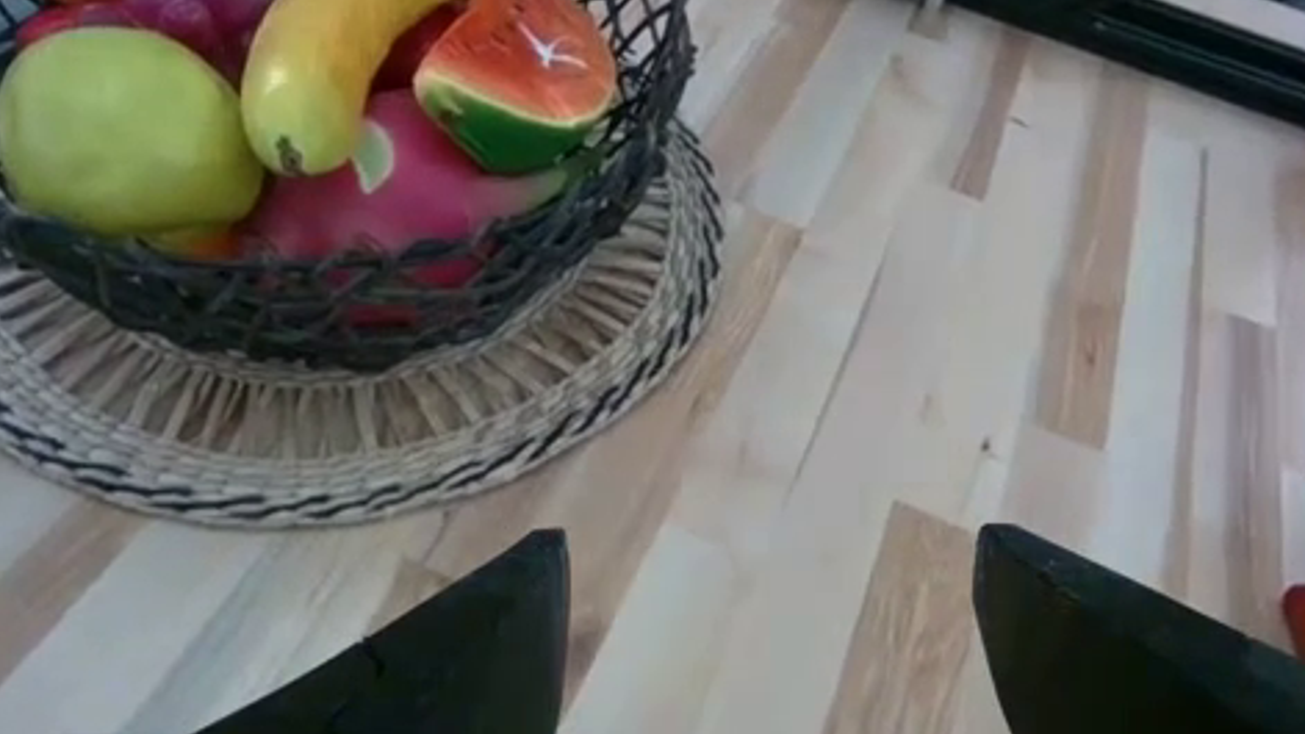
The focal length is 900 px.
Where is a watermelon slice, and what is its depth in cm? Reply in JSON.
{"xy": [511, 81], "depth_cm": 33.8}
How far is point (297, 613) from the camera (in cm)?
32.6
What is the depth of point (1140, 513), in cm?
41.3
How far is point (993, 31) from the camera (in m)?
0.647
